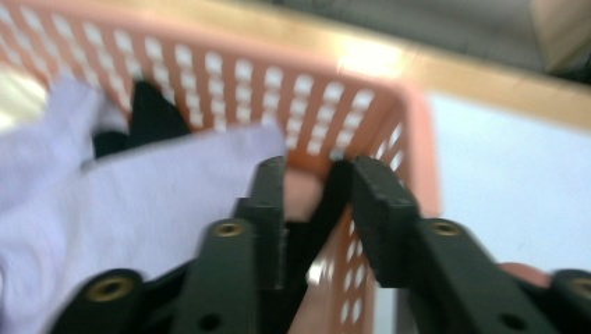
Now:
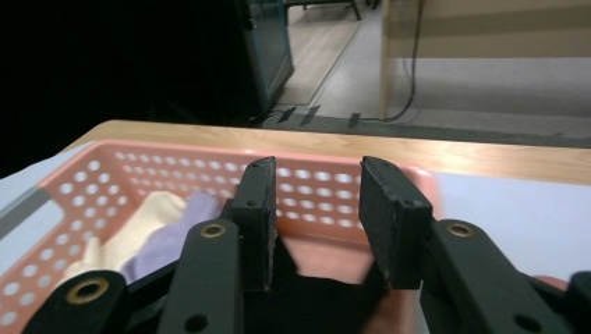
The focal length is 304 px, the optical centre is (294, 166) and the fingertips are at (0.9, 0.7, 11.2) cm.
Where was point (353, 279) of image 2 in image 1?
[297, 209]
